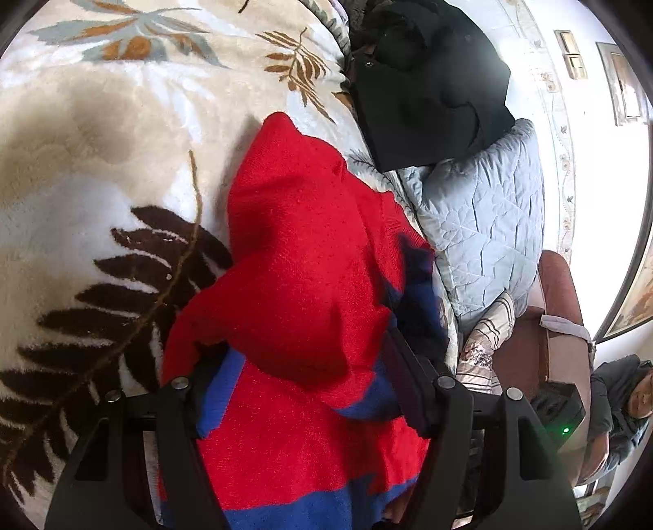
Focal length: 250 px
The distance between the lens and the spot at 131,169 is 3.0 in.
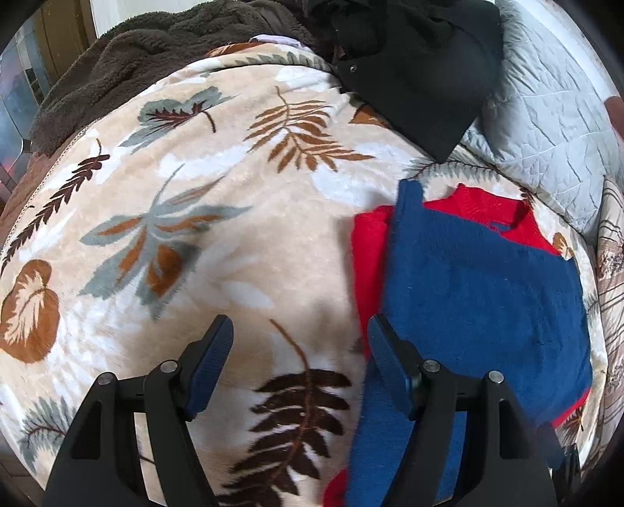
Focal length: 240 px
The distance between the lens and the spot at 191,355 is 3.1 in.
